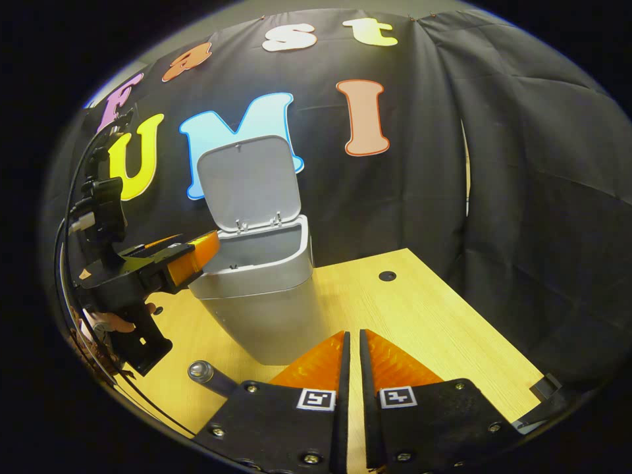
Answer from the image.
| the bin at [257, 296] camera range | 0.274 m |
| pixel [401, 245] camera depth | 0.731 m |
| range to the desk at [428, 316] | 0.405 m |
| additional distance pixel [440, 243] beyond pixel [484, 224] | 0.183 m |
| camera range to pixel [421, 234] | 0.692 m |
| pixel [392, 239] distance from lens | 0.712 m |
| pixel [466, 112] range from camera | 0.413 m |
